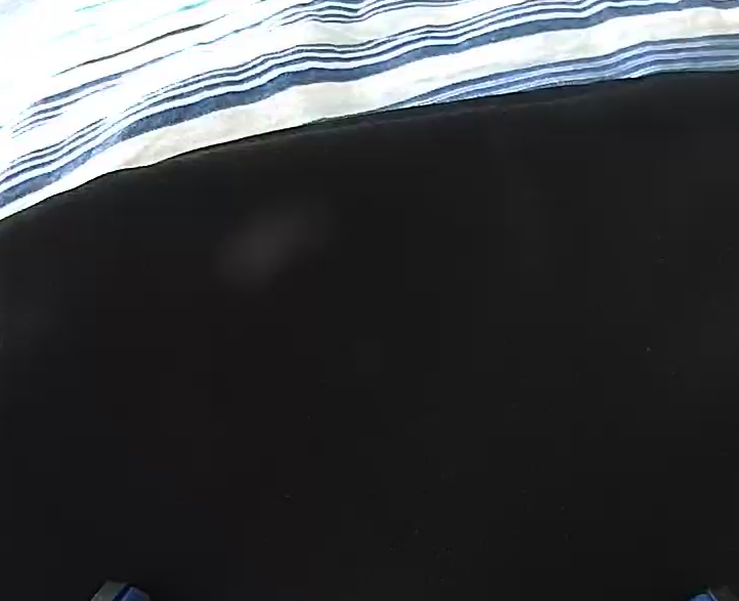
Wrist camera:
Seen from the camera, the point at 636,110 lies further off than the point at 315,328 by about 3 cm.
Measured from the camera, the point at 422,352 is 12 cm away.
Of the point at 524,534 and the point at 33,280, the one nearer the lens is the point at 524,534.
The depth of the point at 660,18 is 20 cm.
In camera coordinates, the point at 219,378 has a depth of 12 cm.
